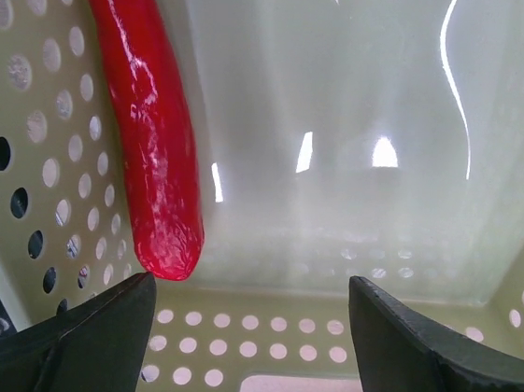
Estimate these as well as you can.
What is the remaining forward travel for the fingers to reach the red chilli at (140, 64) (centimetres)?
Roughly 4.5 centimetres.
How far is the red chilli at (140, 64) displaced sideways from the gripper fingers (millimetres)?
About 36 millimetres to the left.
